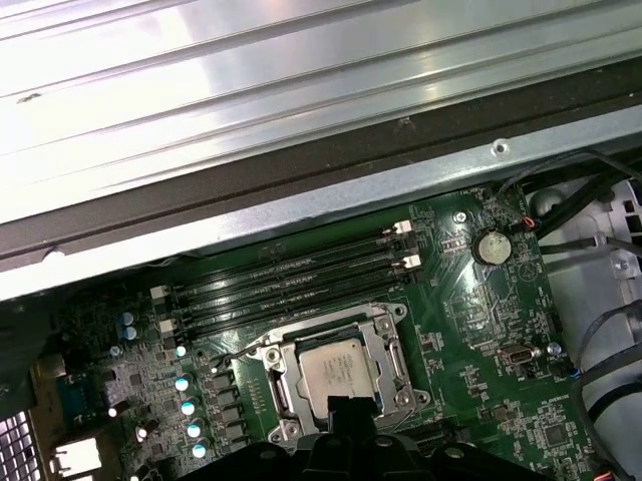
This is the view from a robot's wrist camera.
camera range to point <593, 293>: 26.2 centimeters
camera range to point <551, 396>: 24.5 centimeters
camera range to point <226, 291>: 24.4 centimeters
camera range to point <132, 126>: 27.2 centimeters
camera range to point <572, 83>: 10.0 centimeters
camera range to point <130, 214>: 9.7 centimeters
